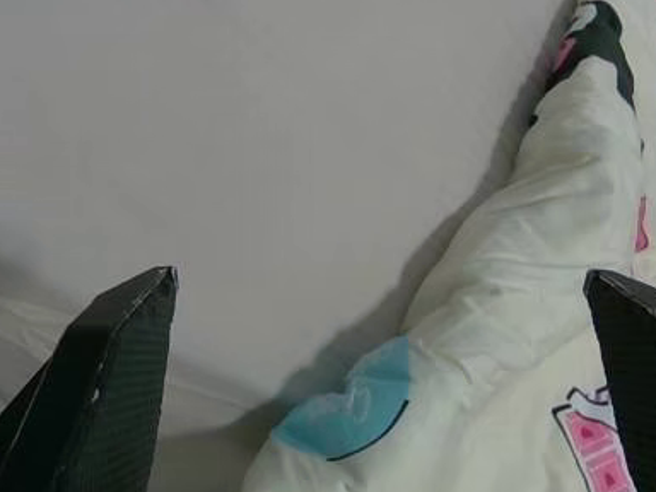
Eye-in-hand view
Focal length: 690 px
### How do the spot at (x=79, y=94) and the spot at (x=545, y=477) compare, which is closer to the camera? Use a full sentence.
Between the spot at (x=79, y=94) and the spot at (x=545, y=477), the one closer to the camera is the spot at (x=79, y=94).

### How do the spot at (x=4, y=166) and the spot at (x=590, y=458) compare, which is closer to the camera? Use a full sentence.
Between the spot at (x=4, y=166) and the spot at (x=590, y=458), the one closer to the camera is the spot at (x=4, y=166).

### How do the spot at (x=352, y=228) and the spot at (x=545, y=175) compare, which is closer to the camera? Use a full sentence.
Between the spot at (x=352, y=228) and the spot at (x=545, y=175), the one closer to the camera is the spot at (x=352, y=228).

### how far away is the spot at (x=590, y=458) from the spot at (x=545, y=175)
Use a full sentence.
The Euclidean distance from the spot at (x=545, y=175) to the spot at (x=590, y=458) measures 0.184 metres.

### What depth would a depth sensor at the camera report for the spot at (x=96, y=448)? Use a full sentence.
Looking through the camera, the spot at (x=96, y=448) is about 0.076 metres away.

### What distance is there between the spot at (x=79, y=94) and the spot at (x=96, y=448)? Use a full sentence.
The distance of the spot at (x=79, y=94) from the spot at (x=96, y=448) is about 0.264 metres.

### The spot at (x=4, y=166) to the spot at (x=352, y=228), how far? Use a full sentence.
As the crow flies, the spot at (x=4, y=166) to the spot at (x=352, y=228) is 0.190 metres.

